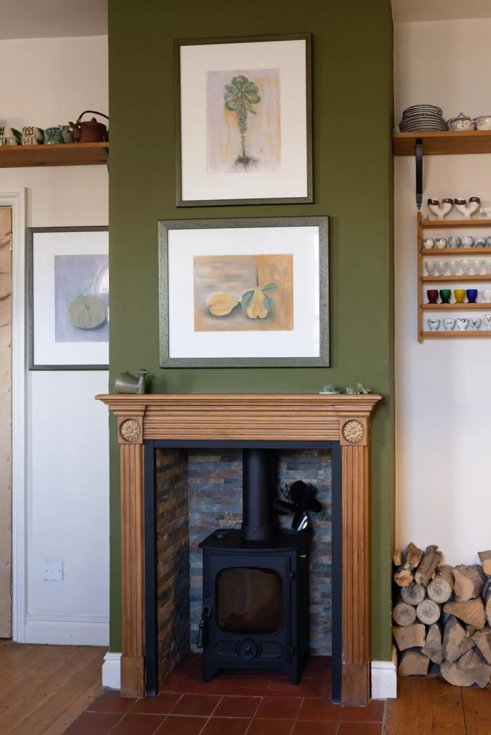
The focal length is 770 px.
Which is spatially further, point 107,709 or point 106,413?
point 106,413

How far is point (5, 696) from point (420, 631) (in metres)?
1.77

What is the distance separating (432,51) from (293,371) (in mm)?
1733

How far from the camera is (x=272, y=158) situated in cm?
315

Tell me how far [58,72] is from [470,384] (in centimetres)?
252

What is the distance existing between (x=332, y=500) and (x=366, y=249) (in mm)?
1027

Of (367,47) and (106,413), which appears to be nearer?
(367,47)

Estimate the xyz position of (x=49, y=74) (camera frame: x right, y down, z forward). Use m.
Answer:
(-0.97, -1.46, 3.81)

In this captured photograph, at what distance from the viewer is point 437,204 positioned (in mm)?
3580

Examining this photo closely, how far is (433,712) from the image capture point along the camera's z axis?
9.82 feet

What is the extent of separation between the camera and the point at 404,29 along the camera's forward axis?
12.0 ft

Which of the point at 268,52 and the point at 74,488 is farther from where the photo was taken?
the point at 74,488

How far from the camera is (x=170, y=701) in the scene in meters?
3.12

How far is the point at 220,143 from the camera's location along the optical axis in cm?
319

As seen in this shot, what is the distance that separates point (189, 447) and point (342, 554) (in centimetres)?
77

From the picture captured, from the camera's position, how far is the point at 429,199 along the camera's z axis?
362 centimetres

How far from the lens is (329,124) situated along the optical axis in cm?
313

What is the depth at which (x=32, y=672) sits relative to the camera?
11.3 ft

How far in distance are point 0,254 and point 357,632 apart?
248cm

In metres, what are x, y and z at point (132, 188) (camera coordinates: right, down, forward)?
(-0.48, -0.75, 3.24)

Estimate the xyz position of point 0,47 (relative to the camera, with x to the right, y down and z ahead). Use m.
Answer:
(-1.23, -1.61, 3.86)
